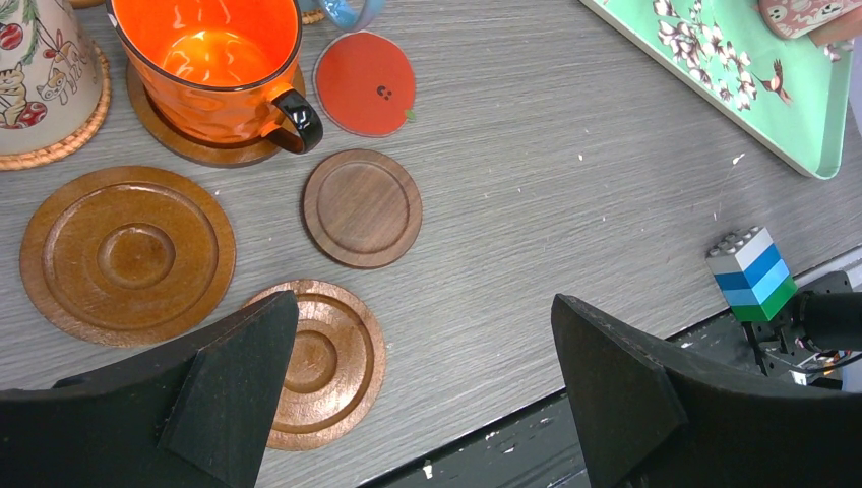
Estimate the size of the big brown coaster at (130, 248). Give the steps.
Actual size ≈ 10.7 cm
Edges: (128, 167), (128, 346)
Size in pixels = 346 − 167 = 179 px
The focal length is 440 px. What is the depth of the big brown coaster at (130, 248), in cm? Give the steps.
Distance = focal length × actual size ÷ size in pixels = 440 × 10.7 ÷ 179 = 26.3 cm
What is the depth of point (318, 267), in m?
0.309
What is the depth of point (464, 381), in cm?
33.8
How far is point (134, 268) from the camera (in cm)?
26.2
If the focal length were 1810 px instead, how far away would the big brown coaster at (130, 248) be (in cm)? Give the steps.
Distance = focal length × actual size ÷ size in pixels = 1810 × 10.7 ÷ 179 = 108.2 cm
